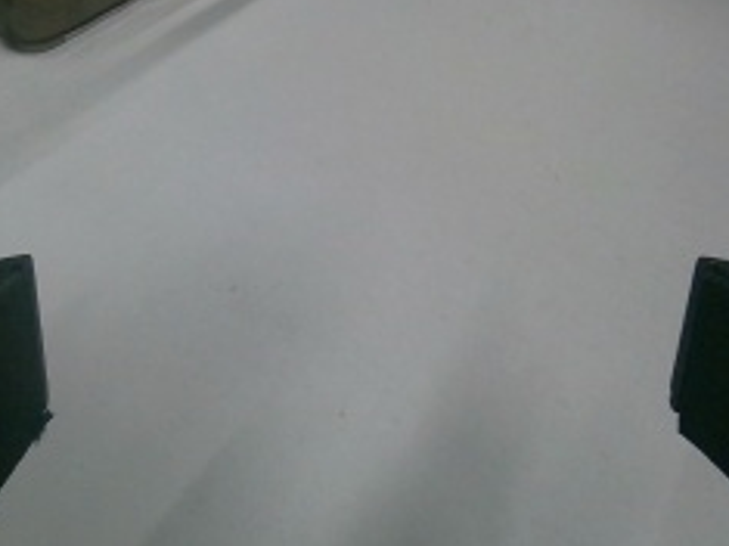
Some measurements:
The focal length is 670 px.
Input: For pixel <727, 113> and pixel <131, 380>, which is farther from the camera?
Output: Pixel <727, 113>.
Input: For pixel <255, 448> and pixel <218, 113>, which is farther from the camera?
Output: Pixel <218, 113>.
Input: For pixel <280, 255> and pixel <652, 131>, which is farther from the camera?
Output: Pixel <652, 131>.
Input: Is pixel <407, 311> less than 9 cm out from the lens? True or false?
Output: False.
Input: I'm wondering how far pixel <407, 311> is from pixel <652, 131>. Report lengths in centimetres. A rough figure will do.
Output: 12 cm.
